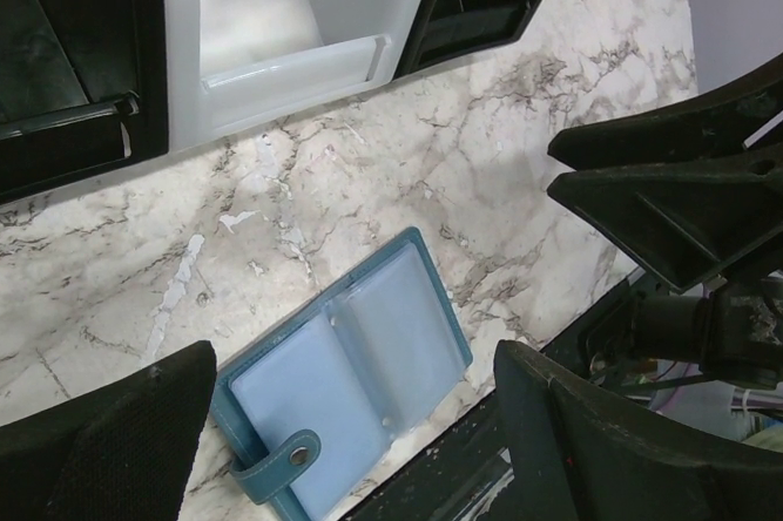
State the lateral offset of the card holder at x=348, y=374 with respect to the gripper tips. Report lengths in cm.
0.9 centimeters left.
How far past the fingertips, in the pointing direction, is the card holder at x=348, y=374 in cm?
Around 5.7 centimeters.
